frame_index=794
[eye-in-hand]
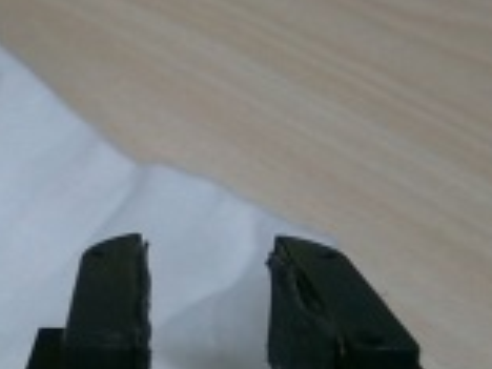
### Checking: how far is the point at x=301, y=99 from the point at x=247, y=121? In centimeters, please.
1.9

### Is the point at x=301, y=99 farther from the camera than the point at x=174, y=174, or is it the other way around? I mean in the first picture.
point at x=301, y=99

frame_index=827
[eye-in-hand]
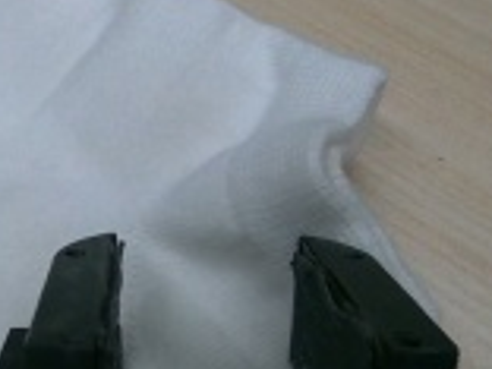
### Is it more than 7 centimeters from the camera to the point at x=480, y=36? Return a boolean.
true

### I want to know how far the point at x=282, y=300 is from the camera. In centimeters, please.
9.9

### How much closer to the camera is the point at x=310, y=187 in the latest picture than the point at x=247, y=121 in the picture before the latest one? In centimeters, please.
10.6

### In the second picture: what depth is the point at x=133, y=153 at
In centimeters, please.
11.4

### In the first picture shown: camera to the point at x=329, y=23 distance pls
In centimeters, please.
23.4

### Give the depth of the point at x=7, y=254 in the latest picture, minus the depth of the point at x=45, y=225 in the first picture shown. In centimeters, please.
-7.1

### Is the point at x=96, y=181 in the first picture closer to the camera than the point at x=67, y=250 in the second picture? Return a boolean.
false

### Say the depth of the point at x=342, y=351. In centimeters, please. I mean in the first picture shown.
7.3

